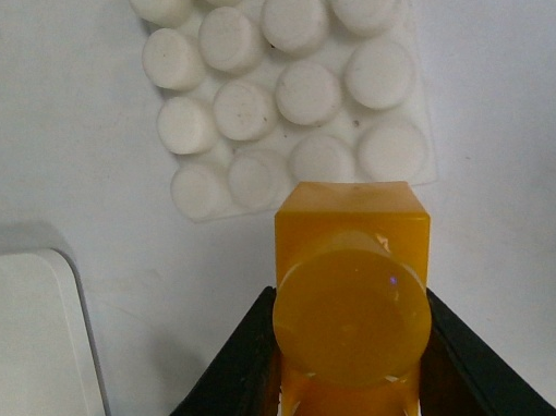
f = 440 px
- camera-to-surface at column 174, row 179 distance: 8.5 inches
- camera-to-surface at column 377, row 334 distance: 2.8 inches
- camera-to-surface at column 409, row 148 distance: 6.8 inches
